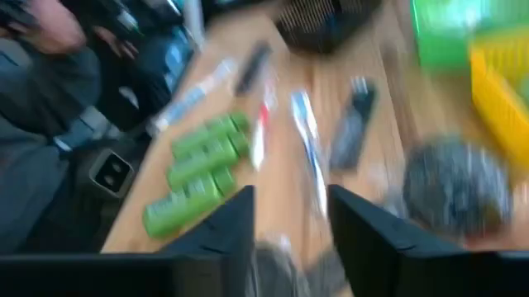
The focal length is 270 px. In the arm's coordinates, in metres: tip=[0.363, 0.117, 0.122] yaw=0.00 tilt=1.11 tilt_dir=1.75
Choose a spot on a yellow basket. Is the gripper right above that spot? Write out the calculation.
Yellow basket: pixel (500, 49)
Going straight down, the gripper lands at: (341, 280)
Offset right in the image ~ 0.170 m
Offset up in the image ~ 0.158 m
Image right, in the arm's axes = (cos(yaw), sin(yaw)) = (cos(0.00), sin(0.00)) = (1.000, 0.000)
Image up, in the arm's axes = (-sin(yaw), cos(yaw)) = (0.000, 1.000)
Move = offset right * image right + offset up * image up = 0.170 * (1.000, 0.000) + 0.158 * (0.000, 1.000) = (0.170, 0.158) m
New position = tip + move = (0.363, 0.117) + (0.170, 0.158) = (0.533, 0.275) m
Length of the move = sqrt(0.170**2 + 0.158**2) = 0.232 m
Lined up (within 0.02 m)? 0.232 >= 0.02, so no
